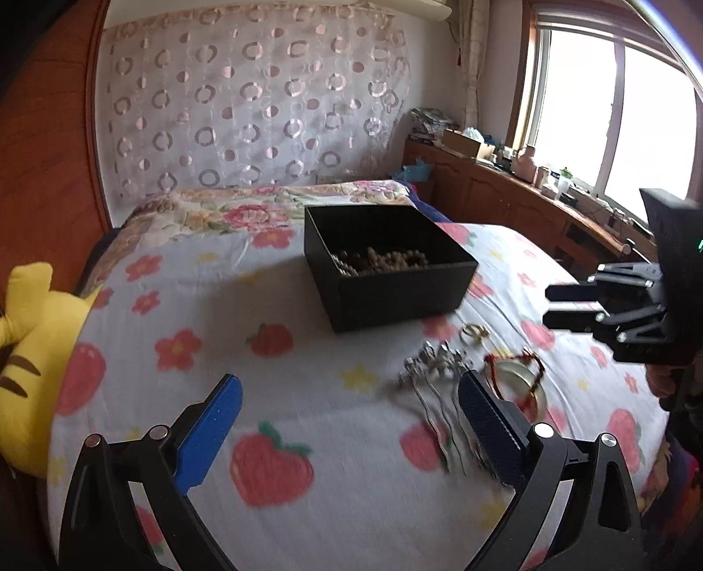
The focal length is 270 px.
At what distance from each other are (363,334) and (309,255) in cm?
10.2

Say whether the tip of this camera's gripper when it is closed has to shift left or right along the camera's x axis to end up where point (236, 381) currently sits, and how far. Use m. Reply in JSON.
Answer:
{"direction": "left", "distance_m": 0.047}

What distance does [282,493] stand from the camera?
4.59 inches

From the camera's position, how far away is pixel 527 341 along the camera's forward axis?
0.743ft

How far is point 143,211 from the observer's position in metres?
0.891

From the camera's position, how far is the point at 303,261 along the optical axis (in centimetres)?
28.8

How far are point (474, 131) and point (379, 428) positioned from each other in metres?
1.952

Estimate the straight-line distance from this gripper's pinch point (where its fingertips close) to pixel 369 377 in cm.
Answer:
6.0

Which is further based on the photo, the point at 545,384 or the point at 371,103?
the point at 371,103

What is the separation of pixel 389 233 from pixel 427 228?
0.152 ft

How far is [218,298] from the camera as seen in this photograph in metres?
0.229

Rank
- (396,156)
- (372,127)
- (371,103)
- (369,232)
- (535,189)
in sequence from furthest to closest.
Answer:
1. (396,156)
2. (372,127)
3. (371,103)
4. (535,189)
5. (369,232)

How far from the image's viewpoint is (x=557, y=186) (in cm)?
117.0

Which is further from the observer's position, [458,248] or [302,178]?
[302,178]

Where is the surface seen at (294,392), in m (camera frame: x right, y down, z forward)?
(-0.038, 0.062, 0.169)

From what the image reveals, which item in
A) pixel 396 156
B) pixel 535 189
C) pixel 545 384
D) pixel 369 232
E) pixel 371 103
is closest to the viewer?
pixel 545 384

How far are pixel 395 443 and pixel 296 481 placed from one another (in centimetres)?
6.4

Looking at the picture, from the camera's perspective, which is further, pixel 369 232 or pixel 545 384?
pixel 369 232

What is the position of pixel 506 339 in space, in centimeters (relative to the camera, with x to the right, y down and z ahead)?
(14.9, 3.9, 22.7)

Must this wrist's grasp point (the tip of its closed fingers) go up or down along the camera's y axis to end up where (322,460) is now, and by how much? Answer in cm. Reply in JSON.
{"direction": "down", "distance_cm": 5.9}

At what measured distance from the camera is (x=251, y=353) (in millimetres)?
189

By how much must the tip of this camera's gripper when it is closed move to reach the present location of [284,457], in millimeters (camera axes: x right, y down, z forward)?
(-38, 57, 4)

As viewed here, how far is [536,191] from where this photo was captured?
1.134m

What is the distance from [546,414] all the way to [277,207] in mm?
1135

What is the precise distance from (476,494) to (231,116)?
2.079m

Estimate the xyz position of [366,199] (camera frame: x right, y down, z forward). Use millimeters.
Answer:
(74, -469, 1219)

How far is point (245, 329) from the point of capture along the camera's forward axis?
20.5 centimetres
